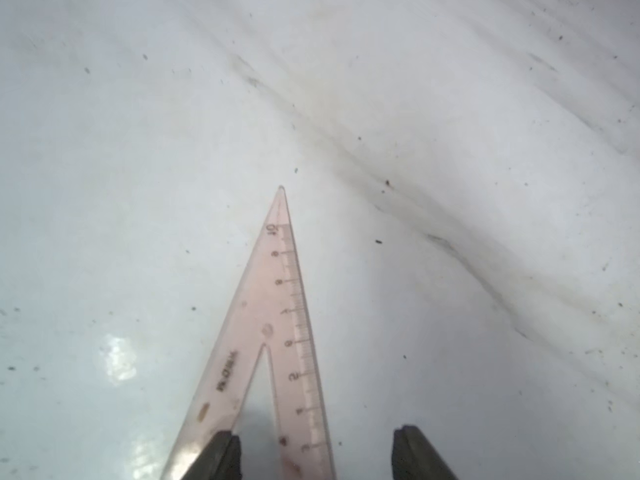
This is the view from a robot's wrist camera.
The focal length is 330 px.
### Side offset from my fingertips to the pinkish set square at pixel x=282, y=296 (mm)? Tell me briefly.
Just about 13 mm left.

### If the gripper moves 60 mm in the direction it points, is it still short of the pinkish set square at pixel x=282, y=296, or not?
nope

